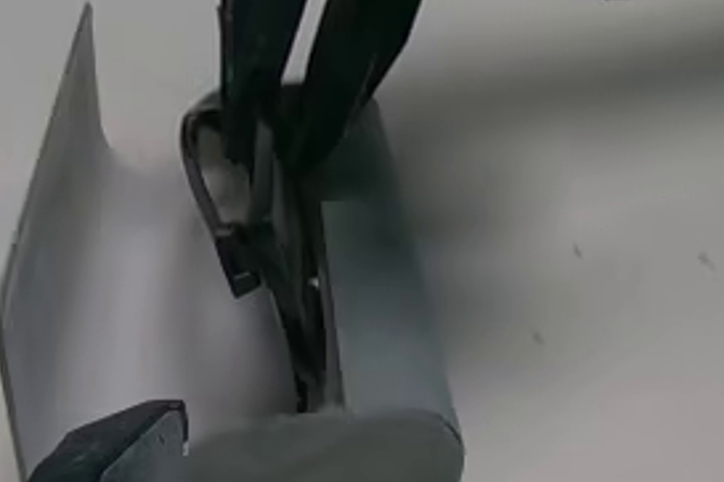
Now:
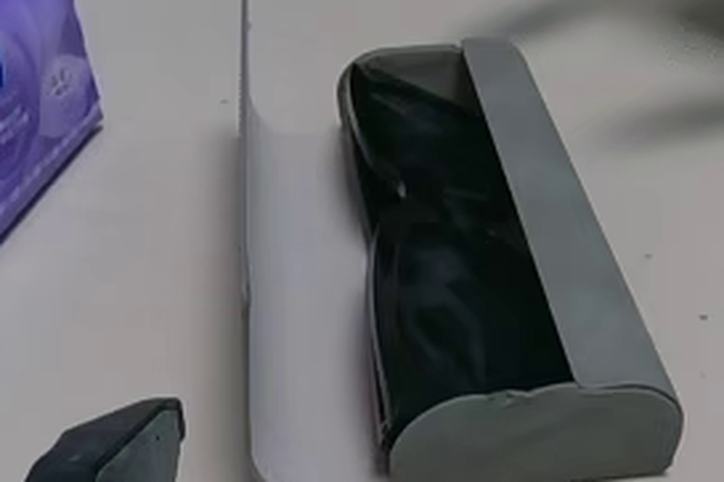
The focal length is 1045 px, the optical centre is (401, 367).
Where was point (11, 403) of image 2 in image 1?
out of view
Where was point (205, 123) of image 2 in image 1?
hidden
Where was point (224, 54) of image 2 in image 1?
hidden
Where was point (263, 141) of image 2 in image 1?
[116, 182]
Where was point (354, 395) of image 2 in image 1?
hidden
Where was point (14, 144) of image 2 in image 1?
out of view
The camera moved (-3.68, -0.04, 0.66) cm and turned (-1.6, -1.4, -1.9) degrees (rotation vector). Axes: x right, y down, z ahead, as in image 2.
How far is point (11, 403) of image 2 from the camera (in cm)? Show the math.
Same point in image 1: out of view, so can't triangulate
Depth by eye: about 23.5 cm
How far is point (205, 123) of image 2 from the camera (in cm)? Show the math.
Same point in image 1: hidden, so can't triangulate
Depth by eye: about 33.0 cm
